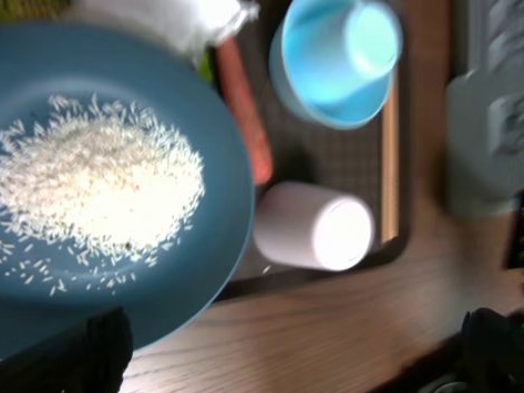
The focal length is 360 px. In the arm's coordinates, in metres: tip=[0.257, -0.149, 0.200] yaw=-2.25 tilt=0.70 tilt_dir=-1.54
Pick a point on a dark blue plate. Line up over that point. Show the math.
Dark blue plate: at (14, 64)
Spot straight below the gripper: (146, 240)
Offset right in the picture ≈ -0.077 m
Offset up in the picture ≈ 0.111 m
Picture right, in the arm's axes = (cos(yaw), sin(yaw)) = (cos(-2.25), sin(-2.25)) = (-0.628, -0.778)
Picture up, in the arm's axes = (-sin(yaw), cos(yaw)) = (0.778, -0.628)
Move = offset right × picture right + offset up × picture up = -0.077 × (-0.628, -0.778) + 0.111 × (0.778, -0.628) = (0.135, -0.010) m
Target = tip + move = (0.257, -0.149) + (0.135, -0.010) = (0.392, -0.159) m
Length of the move = √(0.135² + (-0.010)²) = 0.135 m
Lined up before the move (within 0.02 m)? 0.135 ≥ 0.02, so no
